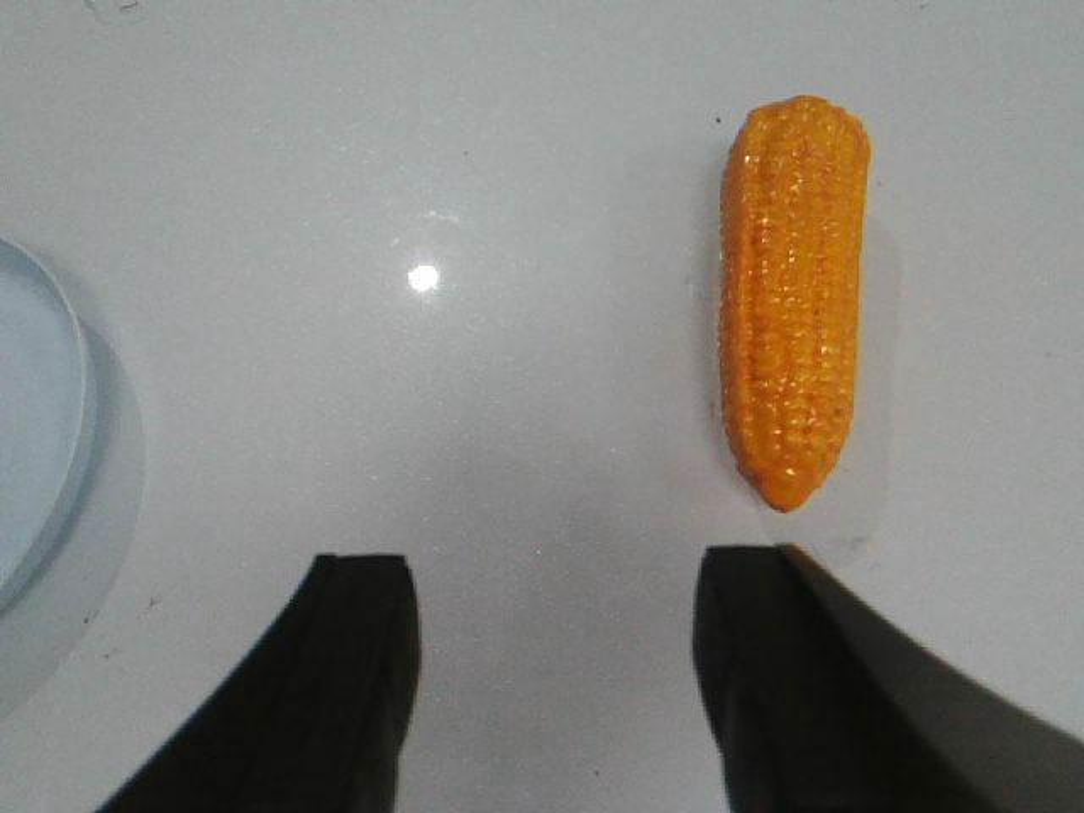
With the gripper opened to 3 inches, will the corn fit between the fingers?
yep
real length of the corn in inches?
about 5.3 inches
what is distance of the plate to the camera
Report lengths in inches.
about 12.8 inches
